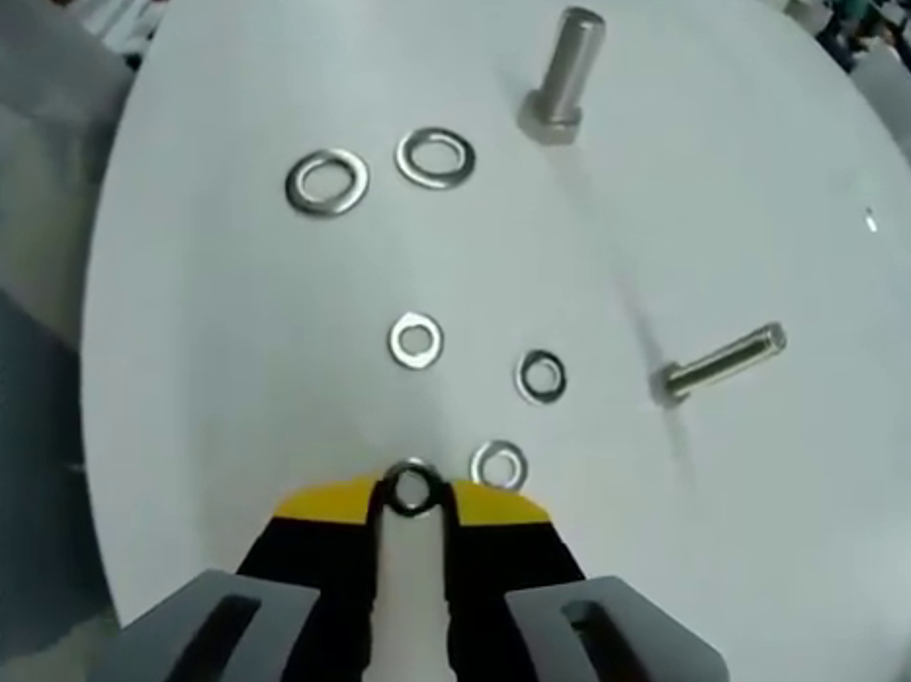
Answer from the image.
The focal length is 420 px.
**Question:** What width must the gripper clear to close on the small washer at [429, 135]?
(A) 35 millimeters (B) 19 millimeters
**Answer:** A

